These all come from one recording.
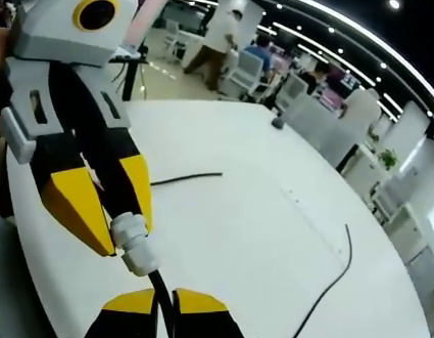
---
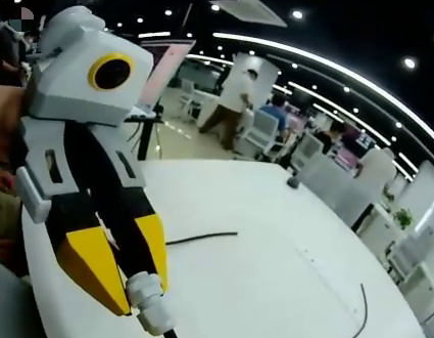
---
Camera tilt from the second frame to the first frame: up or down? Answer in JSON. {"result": "down"}
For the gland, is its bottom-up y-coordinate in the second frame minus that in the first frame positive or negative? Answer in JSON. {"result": "negative"}
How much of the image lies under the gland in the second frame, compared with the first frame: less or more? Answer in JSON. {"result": "less"}
